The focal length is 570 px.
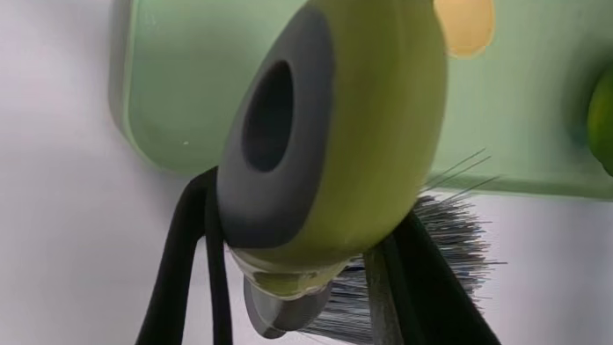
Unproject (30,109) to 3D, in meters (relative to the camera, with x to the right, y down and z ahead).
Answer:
(-0.135, -0.031, 0.265)

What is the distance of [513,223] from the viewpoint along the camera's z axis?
0.42 metres

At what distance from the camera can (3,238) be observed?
0.28 meters

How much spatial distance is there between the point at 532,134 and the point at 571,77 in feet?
0.14

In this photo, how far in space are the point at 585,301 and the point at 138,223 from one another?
0.38 metres

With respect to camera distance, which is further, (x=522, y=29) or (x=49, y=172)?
(x=522, y=29)

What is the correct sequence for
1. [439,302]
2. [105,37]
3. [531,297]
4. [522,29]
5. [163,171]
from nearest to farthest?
[439,302] < [105,37] < [163,171] < [522,29] < [531,297]

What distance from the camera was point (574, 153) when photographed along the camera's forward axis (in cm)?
41.7

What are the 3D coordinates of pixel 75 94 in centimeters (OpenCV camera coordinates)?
(-11.4, -3.9, 27.2)

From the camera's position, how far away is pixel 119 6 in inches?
10.54

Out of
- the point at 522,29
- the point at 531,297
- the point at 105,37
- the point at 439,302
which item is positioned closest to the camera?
the point at 439,302

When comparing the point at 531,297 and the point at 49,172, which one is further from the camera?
the point at 531,297

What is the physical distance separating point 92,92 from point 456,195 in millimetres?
242

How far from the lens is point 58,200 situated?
0.28 meters

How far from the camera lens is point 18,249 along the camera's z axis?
28.5cm

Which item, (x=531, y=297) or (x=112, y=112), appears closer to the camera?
(x=112, y=112)

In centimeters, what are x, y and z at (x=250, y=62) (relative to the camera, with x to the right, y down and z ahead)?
(-3.0, -5.7, 30.1)

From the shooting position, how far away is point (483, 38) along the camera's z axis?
1.147ft

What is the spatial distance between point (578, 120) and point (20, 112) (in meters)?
0.35

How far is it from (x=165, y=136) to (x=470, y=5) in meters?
0.19

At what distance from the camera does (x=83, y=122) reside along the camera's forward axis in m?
0.28

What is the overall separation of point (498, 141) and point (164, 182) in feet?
0.72

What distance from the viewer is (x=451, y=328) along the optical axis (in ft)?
0.28
